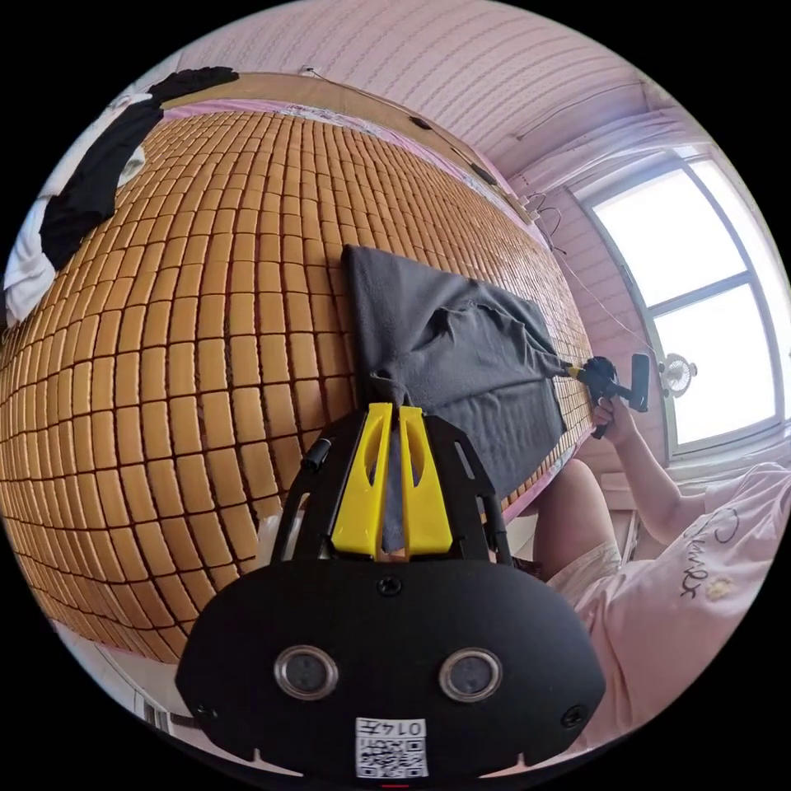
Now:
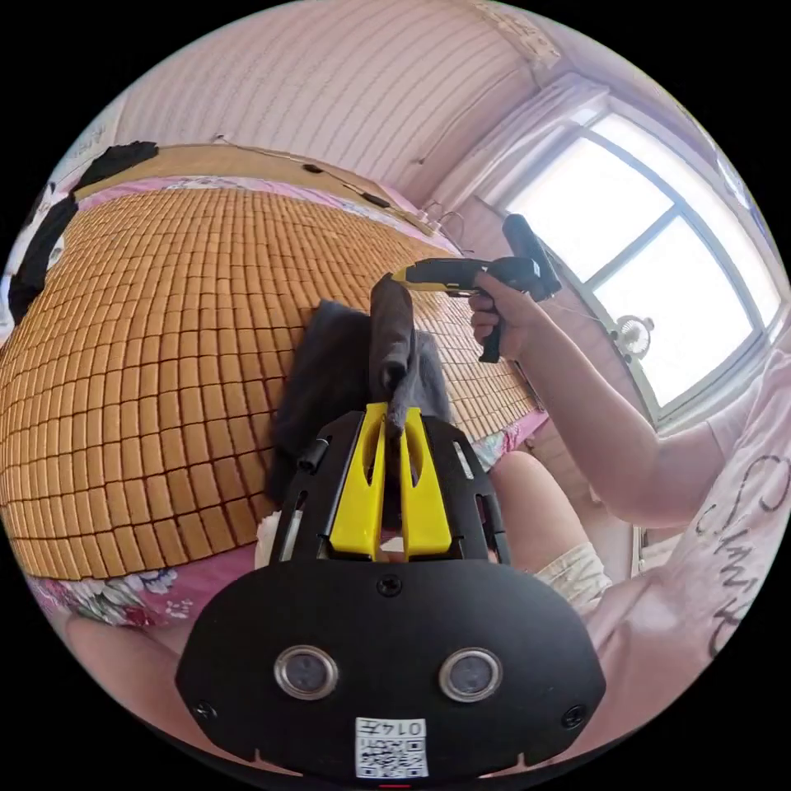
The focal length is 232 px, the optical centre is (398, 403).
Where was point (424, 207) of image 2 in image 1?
[514, 183]
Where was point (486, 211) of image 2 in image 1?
[573, 204]
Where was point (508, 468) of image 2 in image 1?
[573, 475]
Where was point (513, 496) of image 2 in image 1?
[575, 498]
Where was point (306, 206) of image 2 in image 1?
[440, 175]
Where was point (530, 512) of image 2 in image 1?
[585, 512]
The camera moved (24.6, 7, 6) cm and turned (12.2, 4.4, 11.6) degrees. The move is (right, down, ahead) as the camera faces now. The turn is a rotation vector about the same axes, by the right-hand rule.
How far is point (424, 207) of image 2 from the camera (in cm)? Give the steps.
Same point in image 1: (514, 183)
Lens distortion: too large to triangulate
Depth ≈ 161.1 cm
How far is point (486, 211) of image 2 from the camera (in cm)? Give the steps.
Same point in image 1: (573, 204)
Lens distortion: too large to triangulate
Depth ≈ 146.1 cm
